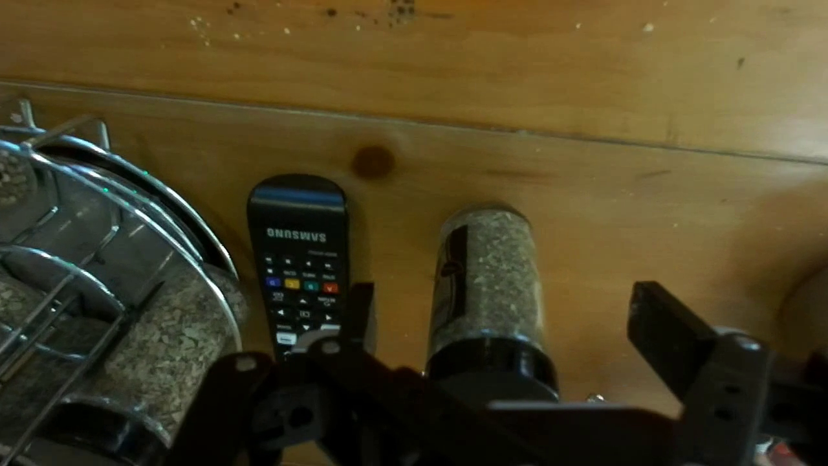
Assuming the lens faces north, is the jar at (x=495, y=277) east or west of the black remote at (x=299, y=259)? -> east
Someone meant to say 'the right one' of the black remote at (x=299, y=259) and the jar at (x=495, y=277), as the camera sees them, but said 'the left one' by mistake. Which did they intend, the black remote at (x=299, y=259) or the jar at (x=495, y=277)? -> the jar
